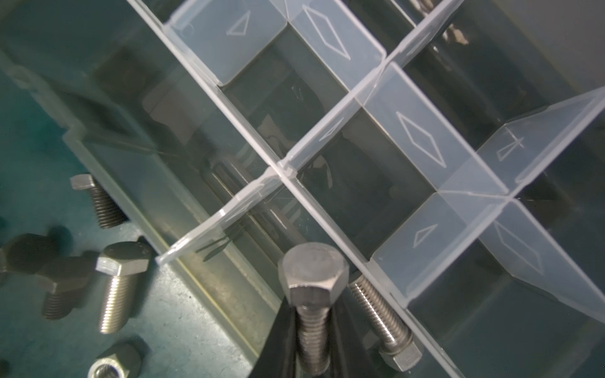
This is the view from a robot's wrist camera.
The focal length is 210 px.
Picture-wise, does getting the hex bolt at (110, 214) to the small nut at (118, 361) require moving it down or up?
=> down
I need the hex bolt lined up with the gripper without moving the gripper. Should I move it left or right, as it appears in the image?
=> right
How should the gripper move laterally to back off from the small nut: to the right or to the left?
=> right
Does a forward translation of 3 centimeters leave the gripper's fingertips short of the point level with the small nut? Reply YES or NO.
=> NO
